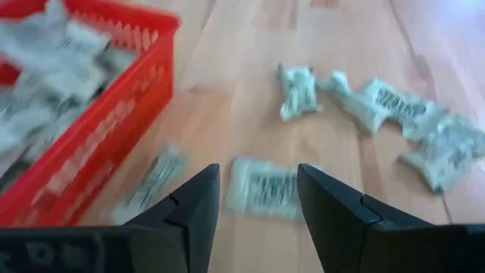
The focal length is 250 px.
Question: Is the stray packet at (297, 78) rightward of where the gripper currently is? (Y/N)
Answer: Y

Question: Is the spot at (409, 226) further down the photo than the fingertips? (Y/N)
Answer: Y.

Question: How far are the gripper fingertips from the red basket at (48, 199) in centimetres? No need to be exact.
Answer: Estimated at 9cm.

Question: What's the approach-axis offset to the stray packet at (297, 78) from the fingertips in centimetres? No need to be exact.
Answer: Roughly 9cm.

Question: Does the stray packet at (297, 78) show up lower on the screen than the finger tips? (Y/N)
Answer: N.

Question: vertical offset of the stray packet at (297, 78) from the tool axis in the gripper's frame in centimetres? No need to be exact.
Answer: Shift 3cm up to line up.

